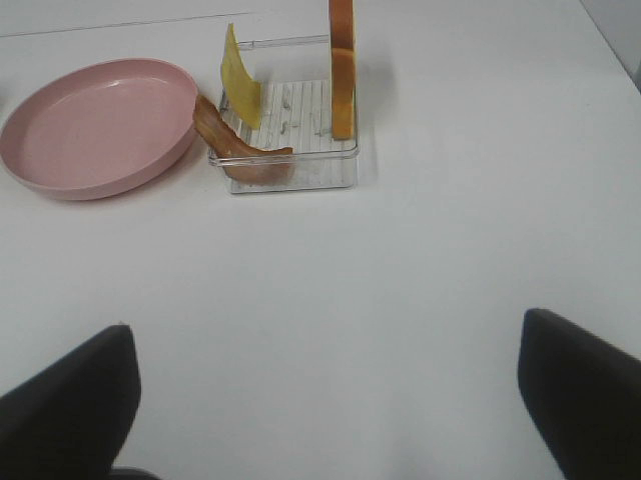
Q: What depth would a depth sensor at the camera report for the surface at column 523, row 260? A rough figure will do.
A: That's 16 inches.
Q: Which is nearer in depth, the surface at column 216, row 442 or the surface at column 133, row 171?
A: Pretty sure it's the surface at column 216, row 442.
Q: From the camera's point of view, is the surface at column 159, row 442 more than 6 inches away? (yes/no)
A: yes
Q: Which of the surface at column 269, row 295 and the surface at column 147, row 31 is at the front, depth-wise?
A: The surface at column 269, row 295 is the nearer one.
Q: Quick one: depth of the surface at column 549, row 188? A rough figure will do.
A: Estimated at 17 inches.
